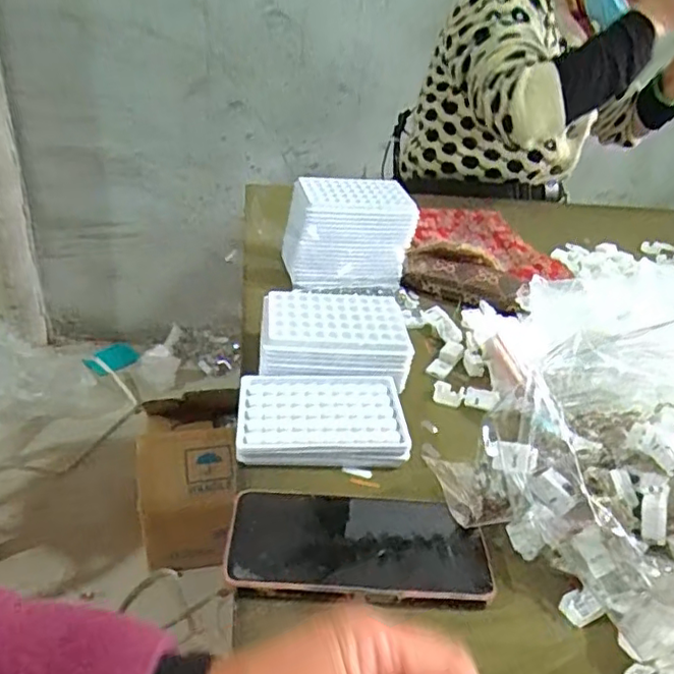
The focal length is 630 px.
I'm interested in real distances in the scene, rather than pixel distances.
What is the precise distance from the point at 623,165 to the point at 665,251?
0.94m

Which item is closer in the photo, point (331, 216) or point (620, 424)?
point (620, 424)

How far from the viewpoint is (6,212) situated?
1.60 metres

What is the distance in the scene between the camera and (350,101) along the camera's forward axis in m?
1.57

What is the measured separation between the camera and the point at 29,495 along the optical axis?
133.6cm

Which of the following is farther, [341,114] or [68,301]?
[68,301]

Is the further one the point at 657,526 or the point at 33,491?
the point at 33,491

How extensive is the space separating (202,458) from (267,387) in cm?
67.8

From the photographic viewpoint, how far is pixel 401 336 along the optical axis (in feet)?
1.80

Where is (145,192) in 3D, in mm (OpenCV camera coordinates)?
(-509, -382, 1679)

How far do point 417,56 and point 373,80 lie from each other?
119 mm

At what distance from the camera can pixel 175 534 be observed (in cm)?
115.0

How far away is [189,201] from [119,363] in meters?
0.55

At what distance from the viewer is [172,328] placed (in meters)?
1.84

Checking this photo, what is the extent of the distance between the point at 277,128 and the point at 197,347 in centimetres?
68.2

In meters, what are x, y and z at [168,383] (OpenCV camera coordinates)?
(-0.459, 0.126, 1.722)

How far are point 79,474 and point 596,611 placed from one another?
118.2 cm

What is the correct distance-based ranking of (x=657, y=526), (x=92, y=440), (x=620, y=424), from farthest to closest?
(x=92, y=440) → (x=620, y=424) → (x=657, y=526)

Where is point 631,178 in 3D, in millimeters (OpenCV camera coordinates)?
(802, -431, 1722)

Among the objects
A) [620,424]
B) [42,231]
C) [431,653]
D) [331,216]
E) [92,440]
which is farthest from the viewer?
[42,231]

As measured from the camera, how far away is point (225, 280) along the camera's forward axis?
180.4 centimetres

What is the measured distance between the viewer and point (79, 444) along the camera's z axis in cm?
153.7

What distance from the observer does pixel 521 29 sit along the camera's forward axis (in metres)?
0.90
